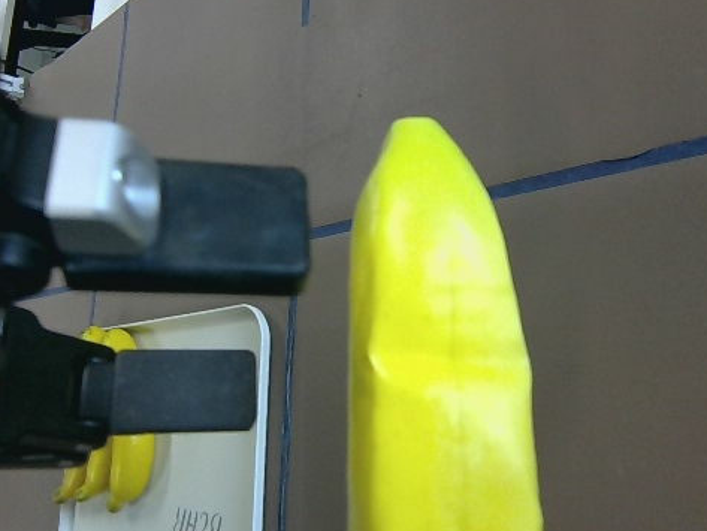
depth at the spot at 495,231: 124 millimetres.
straight-line distance the spot at 633,340 to the spot at 443,302: 295 millimetres.
the spot at 223,284 camera depth: 126 millimetres.
the spot at 171,256 distance from viewpoint: 121 millimetres.
sensor-to-spot at 443,302 distance: 117 millimetres.
the spot at 171,256 → the spot at 625,449 length: 322 millimetres.
the spot at 625,449 depth estimate: 371 millimetres.
viewer distance to the spot at 704,319: 350 millimetres.
